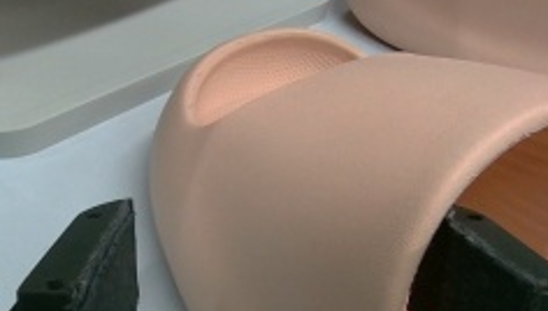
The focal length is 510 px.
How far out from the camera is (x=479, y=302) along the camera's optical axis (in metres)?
0.079

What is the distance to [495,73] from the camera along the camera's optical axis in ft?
0.322

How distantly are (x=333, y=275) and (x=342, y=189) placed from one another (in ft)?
0.052

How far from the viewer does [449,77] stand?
0.364 ft

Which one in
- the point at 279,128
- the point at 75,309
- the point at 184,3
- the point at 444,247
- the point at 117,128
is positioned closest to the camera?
the point at 75,309

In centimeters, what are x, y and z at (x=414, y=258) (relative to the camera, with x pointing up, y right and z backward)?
(-1.4, 1.9, -6.9)

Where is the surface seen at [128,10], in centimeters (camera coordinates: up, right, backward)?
(7.7, -7.8, -27.0)

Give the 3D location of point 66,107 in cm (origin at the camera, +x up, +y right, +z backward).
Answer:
(1.8, -7.9, -18.9)

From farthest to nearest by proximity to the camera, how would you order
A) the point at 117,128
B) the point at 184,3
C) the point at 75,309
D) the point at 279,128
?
the point at 184,3 → the point at 117,128 → the point at 279,128 → the point at 75,309

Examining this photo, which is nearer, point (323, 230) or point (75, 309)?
point (75, 309)

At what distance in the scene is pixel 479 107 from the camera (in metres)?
0.099

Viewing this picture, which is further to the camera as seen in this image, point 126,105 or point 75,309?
point 126,105

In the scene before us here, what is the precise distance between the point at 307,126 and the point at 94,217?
0.160ft

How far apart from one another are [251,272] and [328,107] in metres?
0.038

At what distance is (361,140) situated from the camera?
10.1 centimetres

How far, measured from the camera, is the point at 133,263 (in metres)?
0.094

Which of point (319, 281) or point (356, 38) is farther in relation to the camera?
point (356, 38)

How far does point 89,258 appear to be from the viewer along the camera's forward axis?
0.240 ft

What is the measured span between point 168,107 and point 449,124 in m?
0.100

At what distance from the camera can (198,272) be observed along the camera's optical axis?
4.68 inches

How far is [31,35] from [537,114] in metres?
0.215

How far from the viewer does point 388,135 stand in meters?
0.099

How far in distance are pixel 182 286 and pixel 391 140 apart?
64 millimetres
